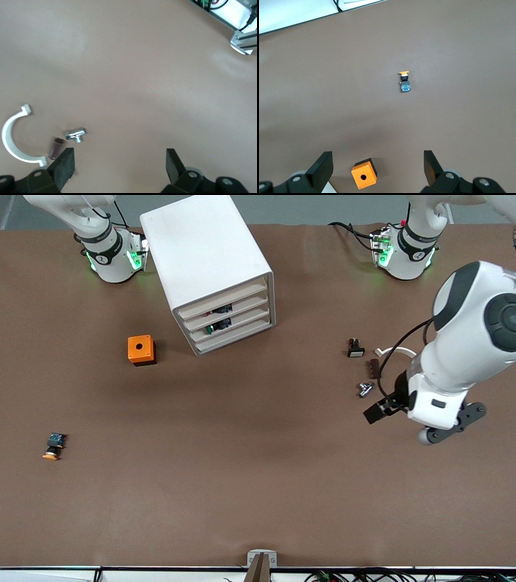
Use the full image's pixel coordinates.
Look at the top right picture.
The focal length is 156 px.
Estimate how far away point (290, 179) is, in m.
0.10
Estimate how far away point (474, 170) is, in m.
0.63
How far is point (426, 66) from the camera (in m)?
0.62
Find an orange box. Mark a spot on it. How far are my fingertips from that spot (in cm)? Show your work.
Where the fingertips would meet: pixel (378, 153), depth ≈ 16.4 cm
Orange box: pixel (364, 173), depth ≈ 58.3 cm
Forward = object depth - fingertip depth = 58.3 - 16.4 = 41.9 cm
Right of the fingertips ≈ -7.8 cm
Down from the fingertips ≈ 23.0 cm
Straight-line distance = √(forward² + right² + down²) = √(41.9² + (-7.8)² + 23.0²) = 48.4 cm
